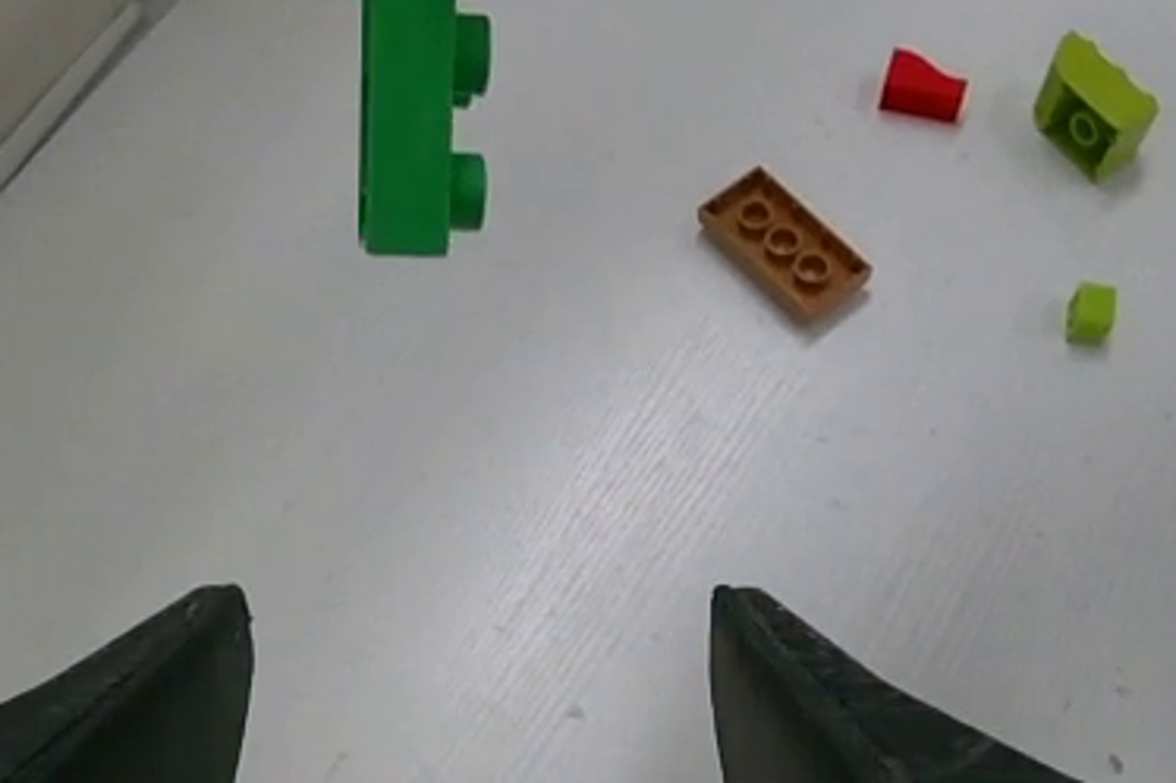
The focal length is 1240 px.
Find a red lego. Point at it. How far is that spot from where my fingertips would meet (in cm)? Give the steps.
Where the fingertips would meet: pixel (470, 613), depth ≈ 14.9 cm
Red lego: pixel (919, 86), depth ≈ 49.0 cm
Forward = object depth - fingertip depth = 49.0 - 14.9 = 34.1 cm
Right of the fingertips ≈ 16.6 cm
Down from the fingertips ≈ -17.3 cm
Total distance = sqrt(forward^2 + right^2 + down^2) = sqrt(34.1^2 + 16.6^2 + (-17.3)^2) = 41.7 cm
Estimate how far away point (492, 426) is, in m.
0.462
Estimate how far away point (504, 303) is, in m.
0.483
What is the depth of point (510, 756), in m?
0.411
